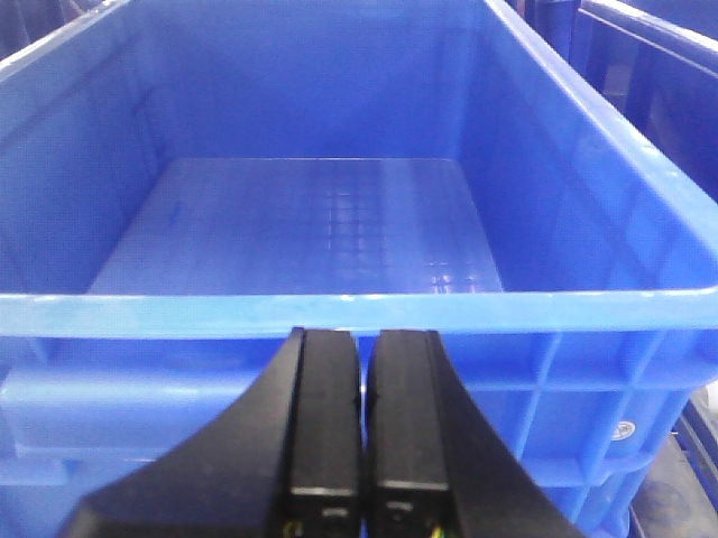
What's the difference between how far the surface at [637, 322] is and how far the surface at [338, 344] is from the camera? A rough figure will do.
about 30 millimeters
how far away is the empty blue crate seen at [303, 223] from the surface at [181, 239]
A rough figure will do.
about 98 millimeters
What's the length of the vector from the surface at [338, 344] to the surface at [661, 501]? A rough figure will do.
about 231 millimeters
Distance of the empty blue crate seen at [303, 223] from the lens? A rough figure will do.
about 460 millimeters
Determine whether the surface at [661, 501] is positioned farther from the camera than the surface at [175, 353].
yes
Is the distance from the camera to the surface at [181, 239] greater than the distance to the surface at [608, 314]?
yes
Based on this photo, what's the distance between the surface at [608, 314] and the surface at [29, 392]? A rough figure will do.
about 149 millimeters
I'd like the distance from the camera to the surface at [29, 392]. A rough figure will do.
about 143 millimeters
